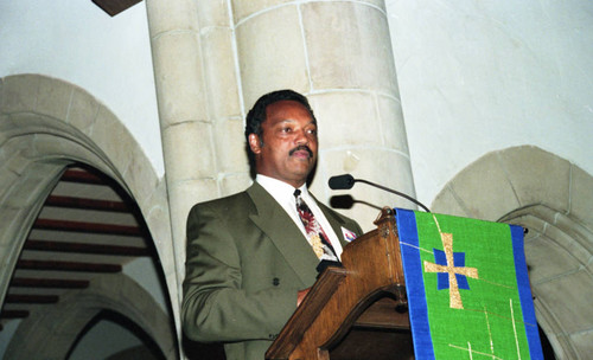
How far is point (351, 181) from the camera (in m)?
2.315
